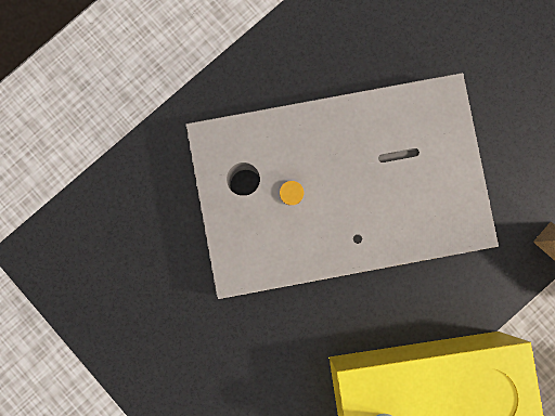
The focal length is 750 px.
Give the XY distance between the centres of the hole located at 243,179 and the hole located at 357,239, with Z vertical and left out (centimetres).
approximately 9.2 centimetres

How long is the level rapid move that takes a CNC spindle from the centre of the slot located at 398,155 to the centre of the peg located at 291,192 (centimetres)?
approximately 8.1 centimetres

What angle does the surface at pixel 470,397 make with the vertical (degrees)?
approximately 90°

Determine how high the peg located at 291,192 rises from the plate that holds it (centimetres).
approximately 0.7 centimetres

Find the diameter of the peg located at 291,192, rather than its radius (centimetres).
approximately 1.7 centimetres

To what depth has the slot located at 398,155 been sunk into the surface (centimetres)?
approximately 0.9 centimetres

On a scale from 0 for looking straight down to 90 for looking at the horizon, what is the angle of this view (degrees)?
approximately 4°

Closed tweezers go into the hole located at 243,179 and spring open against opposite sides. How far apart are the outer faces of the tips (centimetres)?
approximately 2.4 centimetres

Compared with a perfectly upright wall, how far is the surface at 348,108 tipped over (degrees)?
approximately 90°

